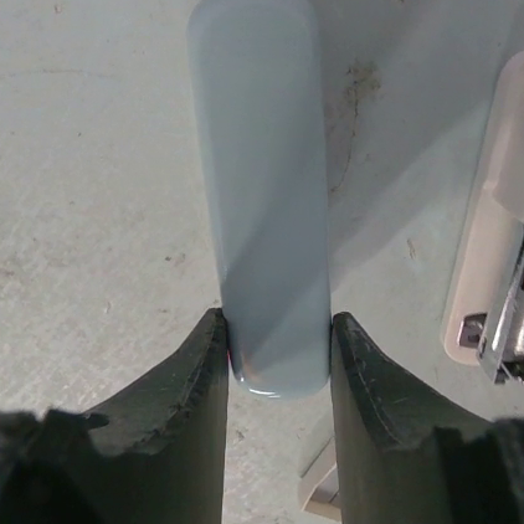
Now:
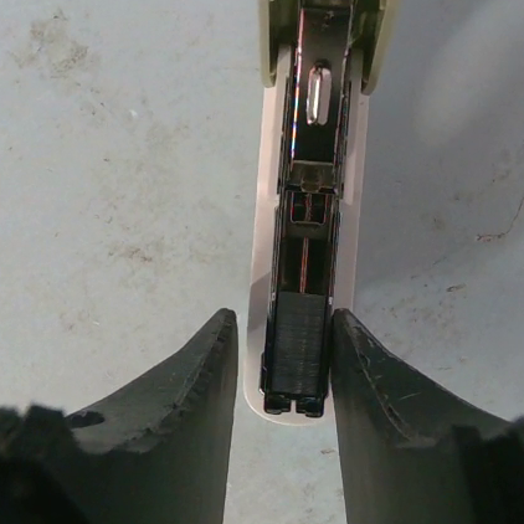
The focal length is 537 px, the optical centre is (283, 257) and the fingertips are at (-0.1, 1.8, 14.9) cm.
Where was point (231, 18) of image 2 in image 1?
out of view
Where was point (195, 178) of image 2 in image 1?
[24, 194]
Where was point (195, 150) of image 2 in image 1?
[13, 168]
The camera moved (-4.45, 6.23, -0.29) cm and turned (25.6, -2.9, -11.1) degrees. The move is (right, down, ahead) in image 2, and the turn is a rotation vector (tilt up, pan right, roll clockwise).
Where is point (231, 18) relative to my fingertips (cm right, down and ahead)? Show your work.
Match in image 1: out of view, so can't triangulate
Depth by eye ~ 15.9 cm
Right of the camera = (x - centre x) * depth / focal length = (231 - 283) * 15.9 / 537 = -1.5 cm
Down from the camera = (y - centre y) * depth / focal length = (18 - 257) * 15.9 / 537 = -7.1 cm
Offset = (right, down, depth) - fingertips = (-1.5, -7.1, 15.9) - (-0.1, 1.8, 14.9) = (-1.4, -8.9, 1.0) cm
Between the fingers? no
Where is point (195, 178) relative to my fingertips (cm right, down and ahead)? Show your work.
Match in image 1: (24, 194)
Lens distortion: small
Without the rotation = (24, 194) rotated by (-25.6, 2.9, 11.1) degrees = (44, 390)
Parallax in y = 390 - 178 = 212 px
Pixels from centre = 390 - 257 = 133 px
Depth = (focal length * move down - pixels from centre * move ahead) / parallax = (537 * 6.23 - 133 * (-0.29)) / 212 = (3345.51 - (-38.57)) / 212 = 3384.08 / 212 = 16.0 cm
Right of the camera = (x - centre x) * depth / focal length = (195 - 283) * 16.0 / 537 = -2.6 cm
Down from the camera = (y - centre y) * depth / focal length = (178 - 257) * 16.0 / 537 = -2.4 cm
Offset = (right, down, depth) - fingertips = (-2.6, -2.4, 16.0) - (-0.1, 1.8, 14.9) = (-2.5, -4.2, 1.1) cm
Between the fingers? no
